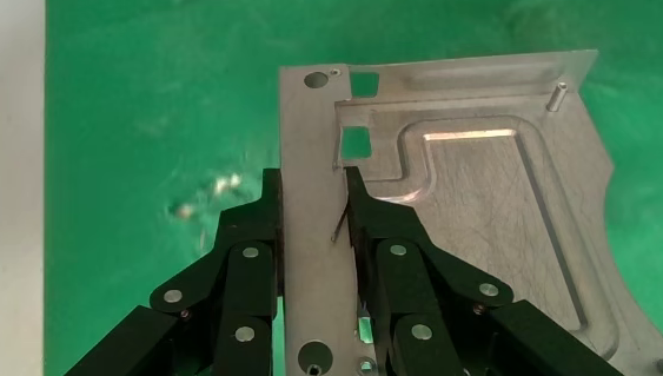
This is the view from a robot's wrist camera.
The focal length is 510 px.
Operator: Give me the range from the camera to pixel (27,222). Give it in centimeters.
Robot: 37.6cm.
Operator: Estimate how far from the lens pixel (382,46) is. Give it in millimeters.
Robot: 223mm.
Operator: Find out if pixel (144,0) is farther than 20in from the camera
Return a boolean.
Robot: False
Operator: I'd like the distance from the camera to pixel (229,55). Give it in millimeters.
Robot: 239mm.
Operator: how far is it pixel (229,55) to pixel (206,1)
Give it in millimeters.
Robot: 35mm.
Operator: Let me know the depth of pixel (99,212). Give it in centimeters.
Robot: 23.6cm.
